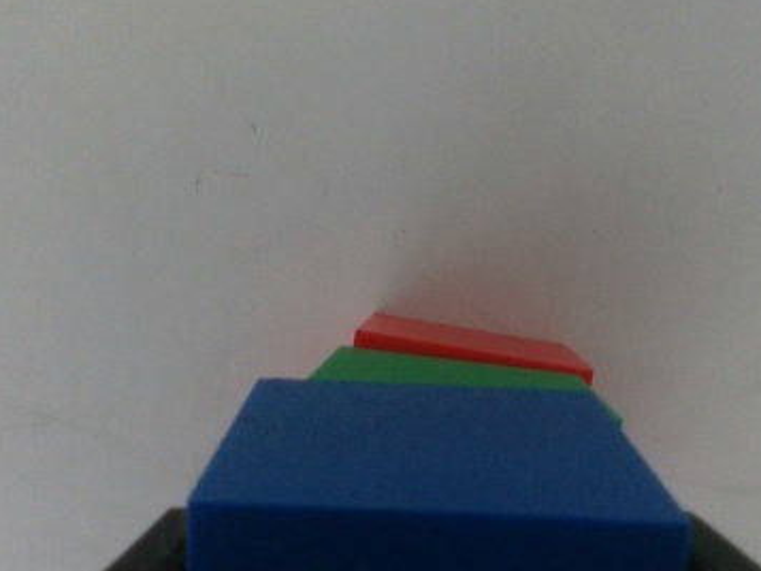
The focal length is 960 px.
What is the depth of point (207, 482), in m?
0.10
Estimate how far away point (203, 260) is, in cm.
24.8
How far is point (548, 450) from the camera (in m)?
0.12
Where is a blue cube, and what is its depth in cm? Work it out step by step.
Pixel: (440, 527)
Edges: (188, 543), (687, 543)
Span in the image = 687 − 188 = 499 px
Physical span ≈ 5.1 cm
Distance from the camera = focal length × physical span ÷ span in the image = 960 × 5.1 ÷ 499 = 9.8 cm
